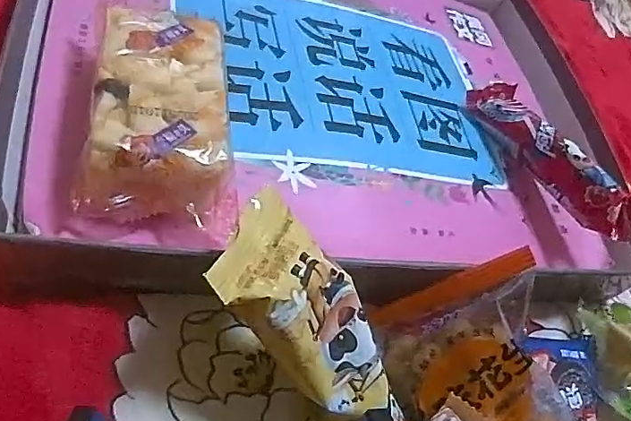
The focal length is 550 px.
the on-screen vertical direction for getting the orange snack bag @ x=480, y=380 to the red twisted candy is up
Horizontal move in the image needed to bring the golden puffed-rice cake pack to the orange snack bag @ x=480, y=380: right.
The photo shows the red twisted candy, relative to the yellow cartoon packet, on the right.
the red twisted candy is the destination; in depth from the camera, the yellow cartoon packet goes farther
the on-screen vertical direction for getting the golden puffed-rice cake pack to the orange snack bag @ x=480, y=380 is down
